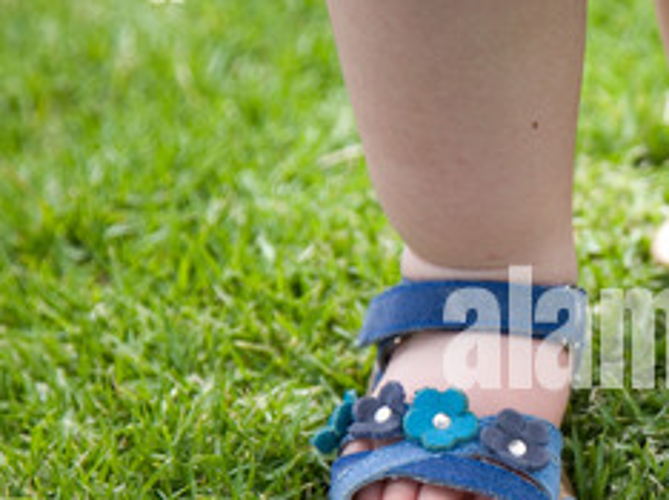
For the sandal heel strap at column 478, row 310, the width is 0.5 inches.
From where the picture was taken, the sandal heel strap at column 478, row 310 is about 19.4 inches away.
